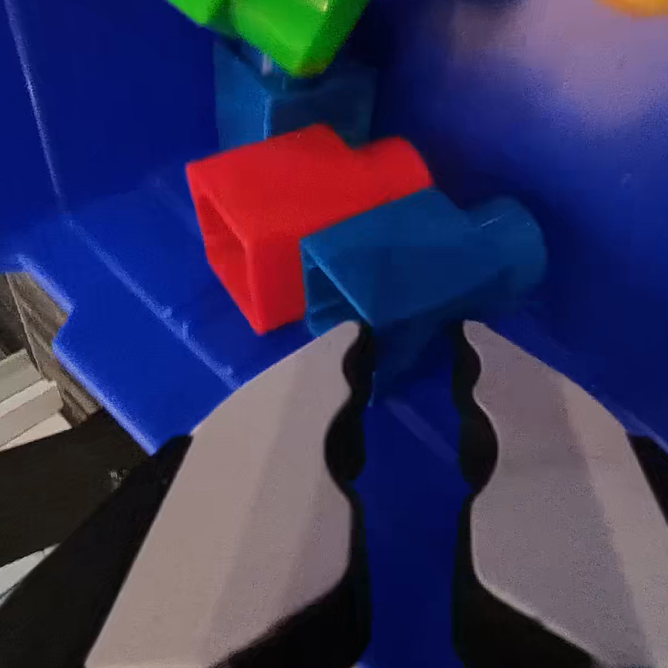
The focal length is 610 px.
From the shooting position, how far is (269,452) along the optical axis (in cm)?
9.1

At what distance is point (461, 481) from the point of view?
151 millimetres

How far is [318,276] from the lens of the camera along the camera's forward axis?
0.141 m

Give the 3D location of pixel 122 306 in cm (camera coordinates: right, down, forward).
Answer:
(-5.3, -0.6, 16.9)

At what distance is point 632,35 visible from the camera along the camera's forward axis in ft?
0.392

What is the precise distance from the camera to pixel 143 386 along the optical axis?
158mm

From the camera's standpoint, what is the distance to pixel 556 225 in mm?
152

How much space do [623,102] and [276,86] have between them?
8.0 cm

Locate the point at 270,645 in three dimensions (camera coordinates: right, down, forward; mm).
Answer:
(-6, 33, 64)

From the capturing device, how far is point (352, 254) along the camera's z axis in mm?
132

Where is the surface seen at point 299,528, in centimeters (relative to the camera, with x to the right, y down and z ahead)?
(-0.4, 2.5, 7.7)

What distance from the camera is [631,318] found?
0.150 m

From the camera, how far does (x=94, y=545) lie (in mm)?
79
